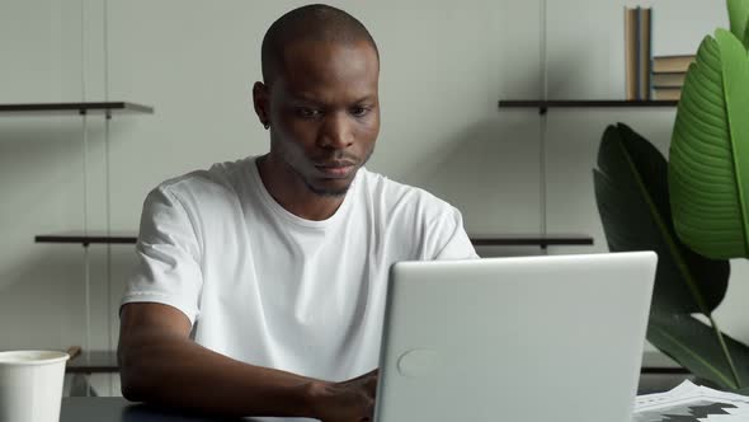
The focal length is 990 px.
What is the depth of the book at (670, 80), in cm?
275.8
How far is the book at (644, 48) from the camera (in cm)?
274.4
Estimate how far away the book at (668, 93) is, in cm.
275.6
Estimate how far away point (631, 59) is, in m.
2.756
